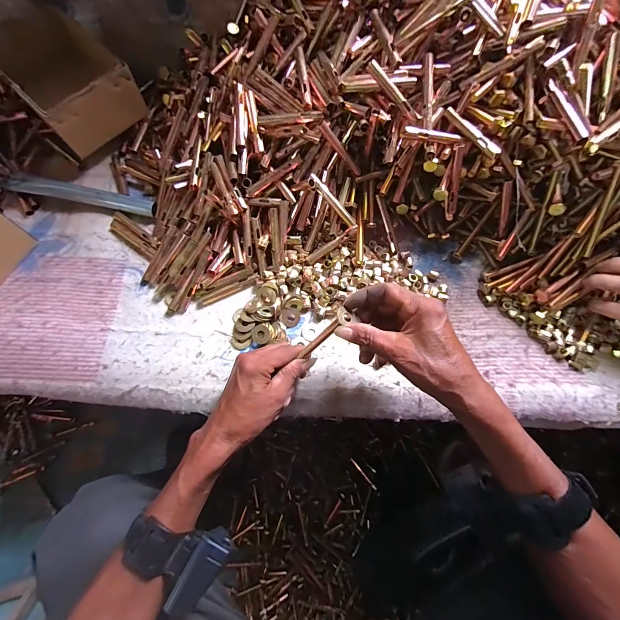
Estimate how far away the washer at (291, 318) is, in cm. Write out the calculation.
Endpoints: (279, 318), (300, 318)
True size ~ 2.8 cm
Size in pixels = 300 - 279 = 21 px
Focal length ~ 320 px
Depth = focal length * true size / size in pixels = 320 * 2.8 / 21 = 42.7 cm
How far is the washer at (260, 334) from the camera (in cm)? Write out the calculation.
Endpoints: (261, 324), (261, 345)
True size ~ 2.8 cm
Size in pixels = 345 - 324 = 21 px
Depth = focal length * true size / size in pixels = 320 * 2.8 / 21 = 42.7 cm
